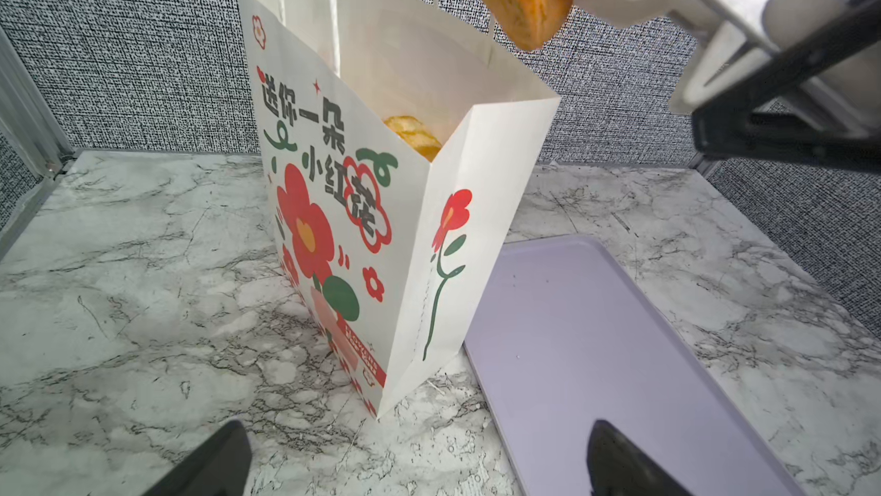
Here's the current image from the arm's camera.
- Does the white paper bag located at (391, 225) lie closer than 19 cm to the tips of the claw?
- yes
